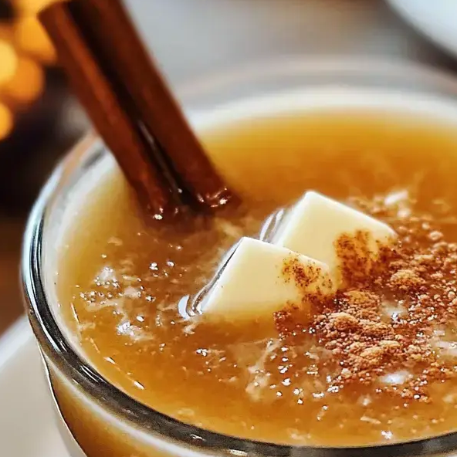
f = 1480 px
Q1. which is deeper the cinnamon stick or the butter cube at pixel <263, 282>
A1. cinnamon stick

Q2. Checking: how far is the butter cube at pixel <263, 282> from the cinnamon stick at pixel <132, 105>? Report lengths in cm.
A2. 5.0

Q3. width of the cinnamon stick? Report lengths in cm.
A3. 1.3

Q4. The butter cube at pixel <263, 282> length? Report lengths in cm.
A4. 1.9

